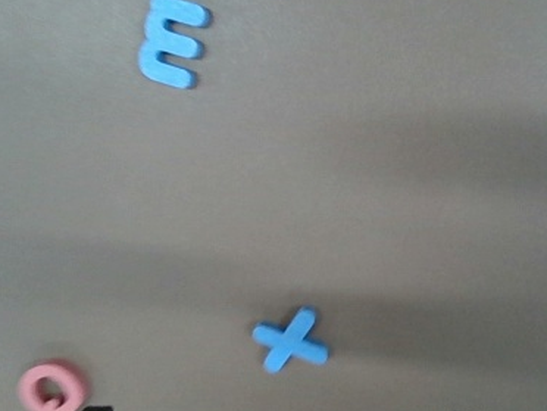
[request] How far is the pink letter near (50, 391) from where the picture was taken in mm?
[reply] 310 millimetres
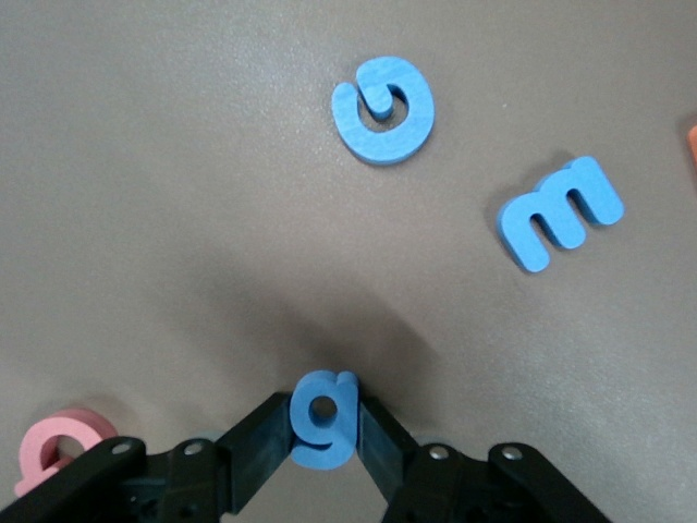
[request] How far is the pink letter near (58, 445) from where the picture was taken in mm?
[reply] 155 millimetres
